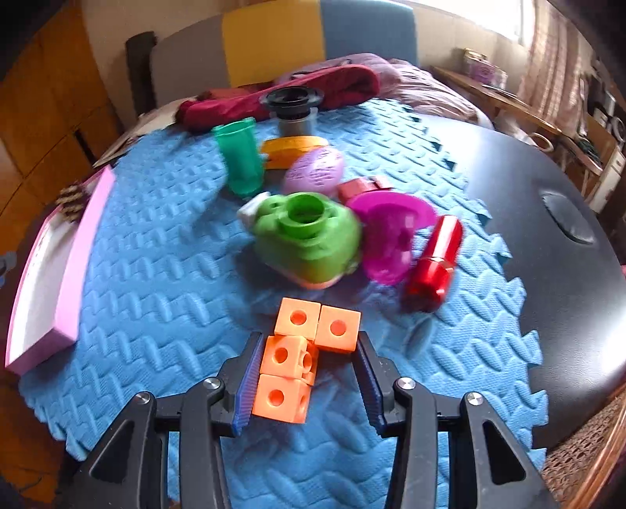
[request] How far would I have to move to get from the blue foam mat at (164, 274) to the black-lidded jar at (294, 108) in a straight line? A rough figure will do. Answer in a sentence.
[reply] Taking depth into account, the blue foam mat at (164, 274) and the black-lidded jar at (294, 108) are 18 cm apart.
[request] Find which of the red cylinder at (434, 264) and the black-lidded jar at (294, 108) lies farther from the camera. Answer in a sentence.
[reply] Checking the red cylinder at (434, 264) against the black-lidded jar at (294, 108), the farther from the camera turns out to be the black-lidded jar.
[request] From where the camera stands, is pixel (334, 143) or the lilac oval case at (313, 170) closer? Answer in a sentence.
[reply] Comparing pixel (334, 143) with the lilac oval case at (313, 170), the nearer to the camera is the lilac oval case at (313, 170).
